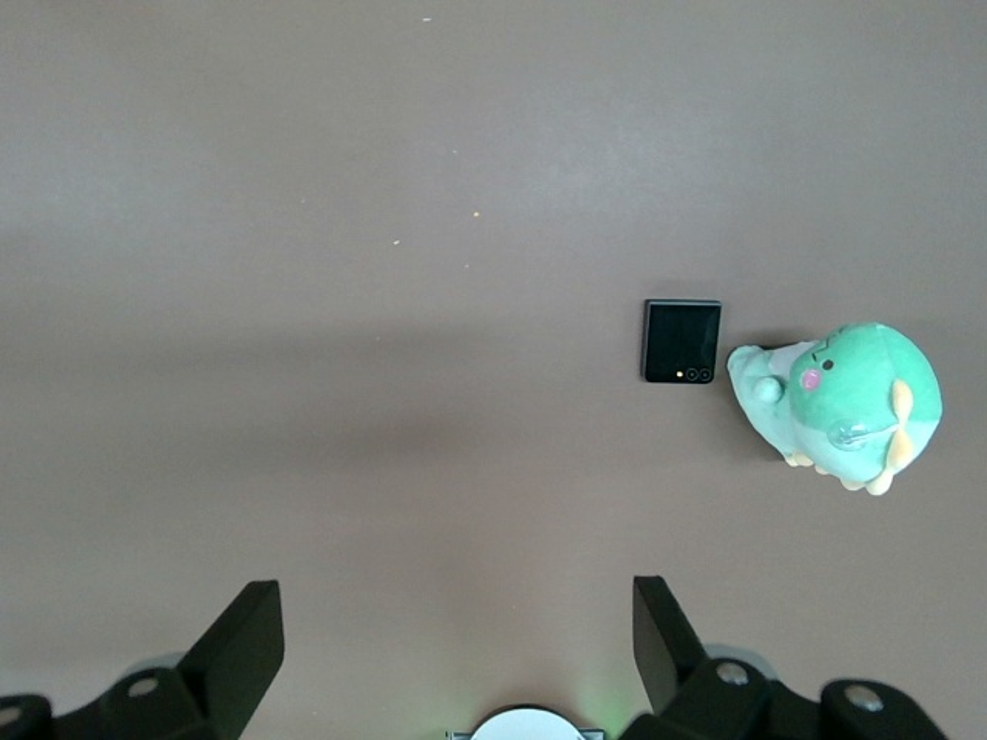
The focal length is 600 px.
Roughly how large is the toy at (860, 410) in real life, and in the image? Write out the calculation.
Actual size: about 15.5 cm
Edges: (759, 431), (939, 394)
Size in pixels = sqrt((939 - 759)^2 + (431 - 394)^2) = 184 px
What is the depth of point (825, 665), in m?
0.678
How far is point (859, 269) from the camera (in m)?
0.579
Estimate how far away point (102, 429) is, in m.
0.635
